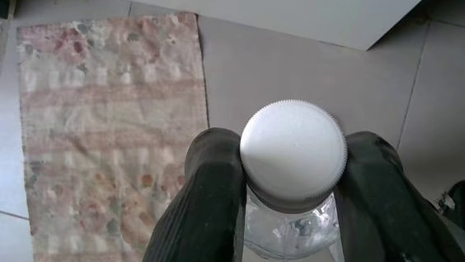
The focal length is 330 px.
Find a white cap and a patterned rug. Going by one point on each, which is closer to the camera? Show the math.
White cap: at (292, 145), depth ~ 7.9 cm
Patterned rug: at (114, 108), depth ~ 67.7 cm
Comparison: 7.9 < 67.7
Closer to the camera: white cap
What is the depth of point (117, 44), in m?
0.671
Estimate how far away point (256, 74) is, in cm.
65.1
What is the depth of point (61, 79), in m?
0.685
